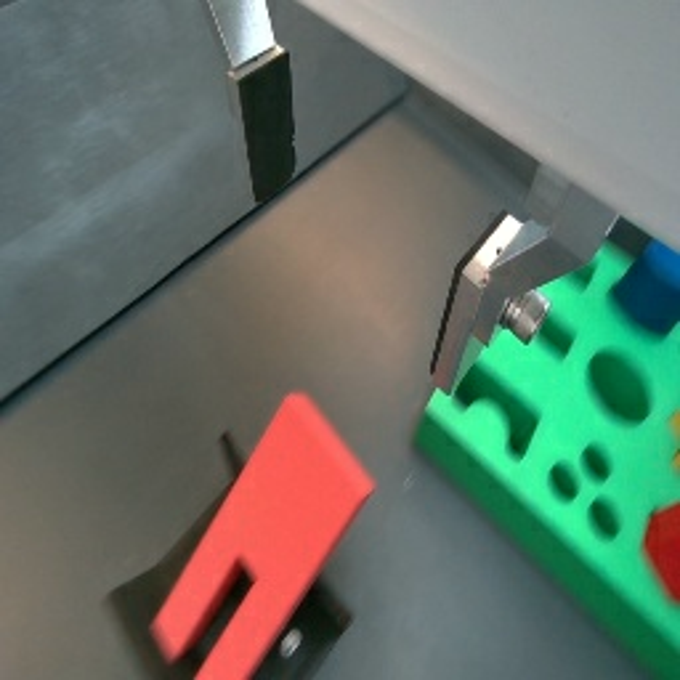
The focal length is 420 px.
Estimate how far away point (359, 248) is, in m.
0.449
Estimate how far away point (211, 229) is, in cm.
42.7
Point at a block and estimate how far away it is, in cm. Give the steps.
Pixel: (301, 487)
Endpoints: (215, 516), (315, 576)
Apparent size = sqrt((315 - 215)^2 + (576 - 516)^2) = 117 px
Real size: about 7.0 cm
Depth = focal length * real size / apparent size = 420 * 7.0 / 117 = 25.1 cm
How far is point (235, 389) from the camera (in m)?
0.371
